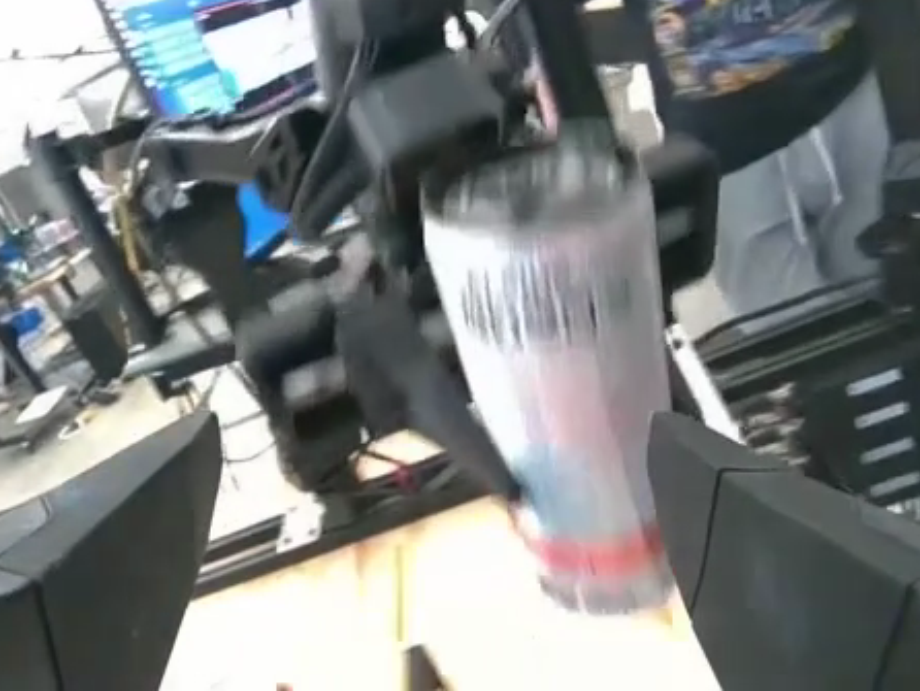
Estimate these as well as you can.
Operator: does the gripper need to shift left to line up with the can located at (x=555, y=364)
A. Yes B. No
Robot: B
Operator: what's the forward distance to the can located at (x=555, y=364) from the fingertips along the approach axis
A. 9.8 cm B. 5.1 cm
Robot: B
